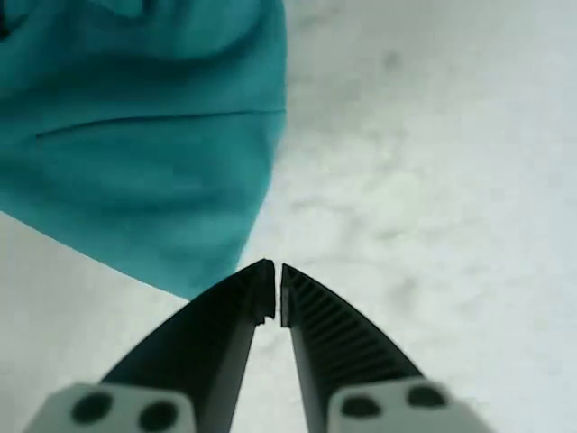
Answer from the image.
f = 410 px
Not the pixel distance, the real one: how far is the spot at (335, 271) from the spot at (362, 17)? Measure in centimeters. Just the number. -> 9.7
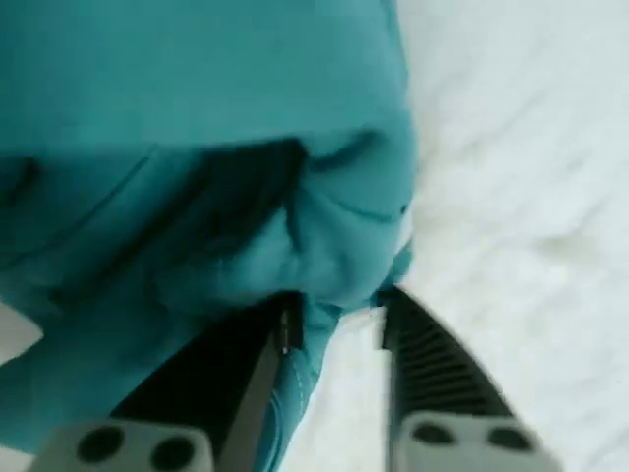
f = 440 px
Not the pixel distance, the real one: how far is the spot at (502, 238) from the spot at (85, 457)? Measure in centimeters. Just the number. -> 10.7
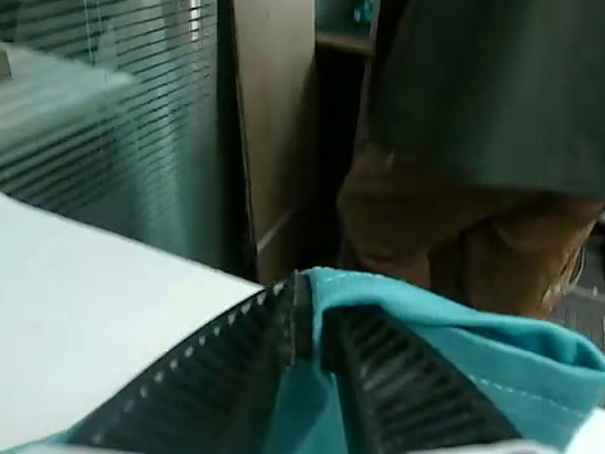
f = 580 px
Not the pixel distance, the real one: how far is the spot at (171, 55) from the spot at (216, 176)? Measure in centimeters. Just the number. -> 36.7
